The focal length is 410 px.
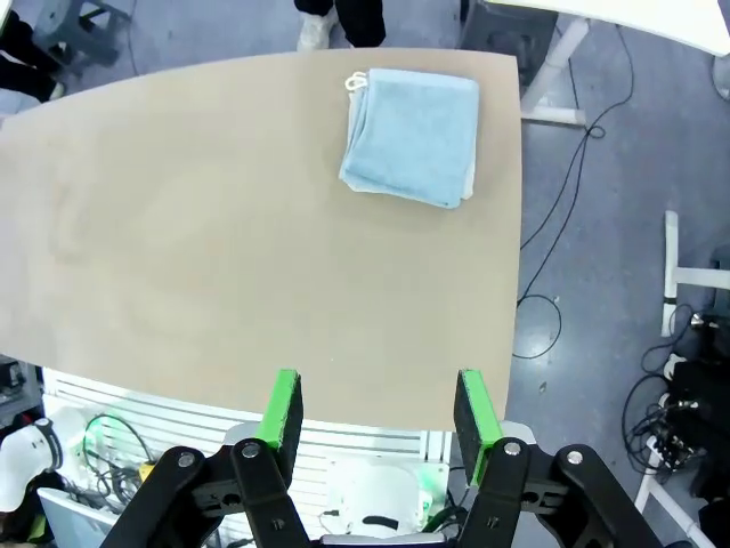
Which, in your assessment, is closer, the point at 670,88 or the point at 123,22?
the point at 670,88

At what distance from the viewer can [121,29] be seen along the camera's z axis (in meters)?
1.60

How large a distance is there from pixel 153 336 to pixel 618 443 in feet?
5.64

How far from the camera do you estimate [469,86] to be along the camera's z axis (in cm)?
53.0

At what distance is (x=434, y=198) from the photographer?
21.49 inches

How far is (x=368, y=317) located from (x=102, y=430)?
2.541 ft

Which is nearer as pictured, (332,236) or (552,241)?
(332,236)

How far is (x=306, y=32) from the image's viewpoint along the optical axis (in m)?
1.32

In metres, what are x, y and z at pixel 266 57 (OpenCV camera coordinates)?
(-0.169, -0.379, 0.614)

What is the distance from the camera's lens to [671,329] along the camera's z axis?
1.34 meters

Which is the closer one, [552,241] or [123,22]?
[552,241]

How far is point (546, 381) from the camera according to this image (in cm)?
145.0

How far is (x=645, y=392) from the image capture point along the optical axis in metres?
1.39

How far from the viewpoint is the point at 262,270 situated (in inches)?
24.76

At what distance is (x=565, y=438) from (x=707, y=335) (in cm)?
75.3

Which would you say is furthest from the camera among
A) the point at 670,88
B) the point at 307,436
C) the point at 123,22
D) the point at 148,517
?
the point at 123,22

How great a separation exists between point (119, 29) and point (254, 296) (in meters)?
2.02

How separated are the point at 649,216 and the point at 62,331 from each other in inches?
75.08

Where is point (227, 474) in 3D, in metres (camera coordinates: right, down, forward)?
(-0.036, 0.050, 0.096)

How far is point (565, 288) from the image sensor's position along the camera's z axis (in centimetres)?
142.4

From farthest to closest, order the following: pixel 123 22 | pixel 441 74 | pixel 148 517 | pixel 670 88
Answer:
pixel 123 22, pixel 670 88, pixel 441 74, pixel 148 517

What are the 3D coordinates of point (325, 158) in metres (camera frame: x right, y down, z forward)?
(-0.062, -0.189, 0.609)

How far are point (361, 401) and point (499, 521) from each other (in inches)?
22.20
